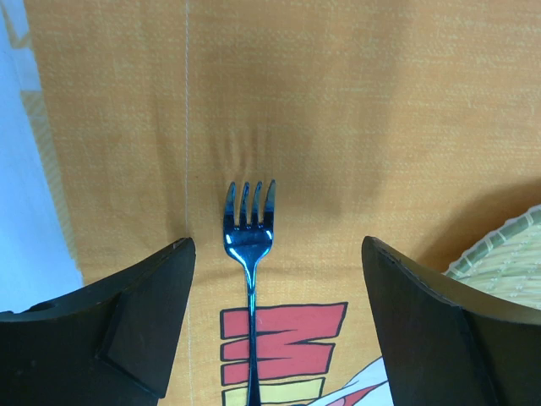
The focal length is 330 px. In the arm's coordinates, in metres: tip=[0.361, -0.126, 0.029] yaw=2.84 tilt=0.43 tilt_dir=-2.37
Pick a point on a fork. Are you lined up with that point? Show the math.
Fork: at (247, 240)
Spot straight below the gripper: (272, 232)
Error right in the image ~ -0.011 m
Error up in the image ~ -0.004 m
Image right, in the arm's axes = (cos(yaw), sin(yaw)) = (cos(2.84), sin(2.84)) = (-0.955, 0.297)
Image up, in the arm's axes = (-sin(yaw), cos(yaw)) = (-0.297, -0.955)
Move = error right * image right + error up * image up = -0.011 * (-0.955, 0.297) + (-0.004) * (-0.297, -0.955) = (0.012, 0.001) m
Target = tip + move = (0.361, -0.126) + (0.012, 0.001) = (0.373, -0.125) m
Length of the move = sqrt(0.012**2 + 0.001**2) = 0.012 m
Lined up (within 0.02 m)? 0.012 < 0.02, so yes
